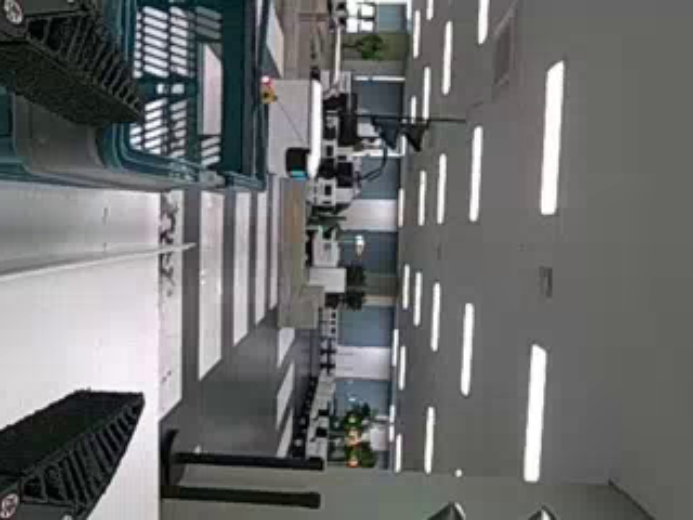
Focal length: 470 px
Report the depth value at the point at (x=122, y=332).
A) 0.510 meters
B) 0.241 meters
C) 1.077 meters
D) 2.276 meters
A
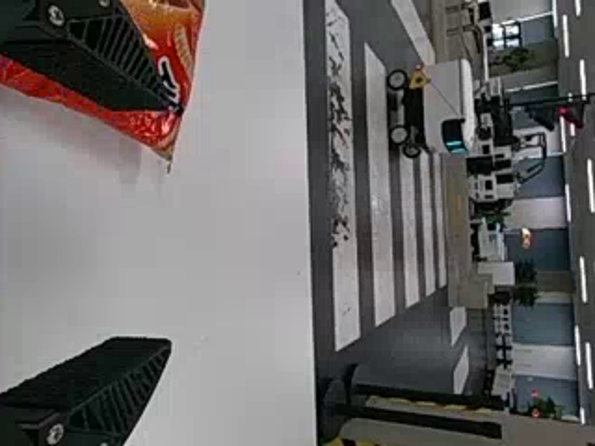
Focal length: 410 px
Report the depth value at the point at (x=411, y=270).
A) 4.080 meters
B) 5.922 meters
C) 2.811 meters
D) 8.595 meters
A
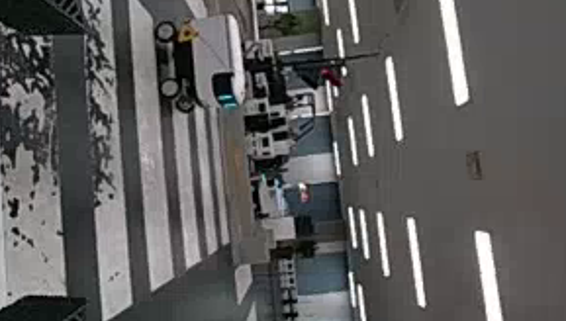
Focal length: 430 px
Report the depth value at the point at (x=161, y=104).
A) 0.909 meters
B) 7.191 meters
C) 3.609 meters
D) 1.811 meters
C
